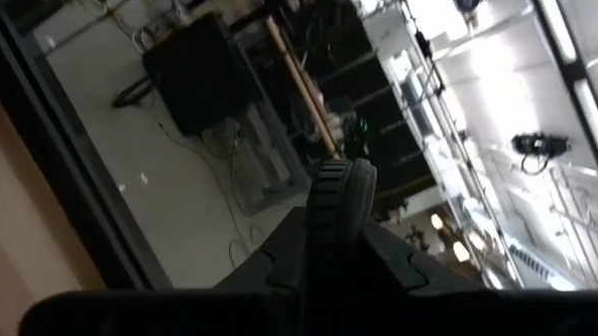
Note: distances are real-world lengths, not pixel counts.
the spot at pixel (421, 268) ↔ the spot at pixel (421, 157) distance: 4.41 meters.
camera depth of the spot at pixel (111, 81): 1.95 meters.
farther object (the spot at pixel (430, 203) | the spot at pixel (351, 23)): The spot at pixel (430, 203).
depth of the spot at pixel (367, 109): 3.93 meters.
